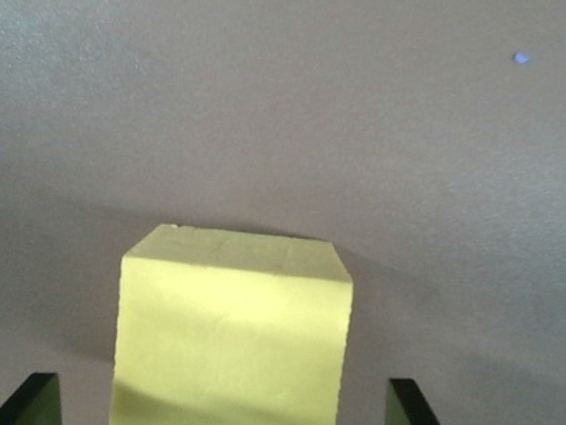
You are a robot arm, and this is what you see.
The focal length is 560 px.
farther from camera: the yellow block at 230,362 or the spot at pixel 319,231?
It would be the spot at pixel 319,231.

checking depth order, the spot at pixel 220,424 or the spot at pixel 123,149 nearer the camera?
Pretty sure it's the spot at pixel 220,424.

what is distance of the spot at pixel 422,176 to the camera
Looks like 20.6 centimetres.

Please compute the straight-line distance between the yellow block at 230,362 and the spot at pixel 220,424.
Best guess: 1.7 centimetres.

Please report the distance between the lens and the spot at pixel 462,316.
About 21.3 centimetres from the camera.

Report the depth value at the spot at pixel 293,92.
The depth is 20.1 centimetres.

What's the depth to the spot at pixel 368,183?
Estimated at 20.6 centimetres.

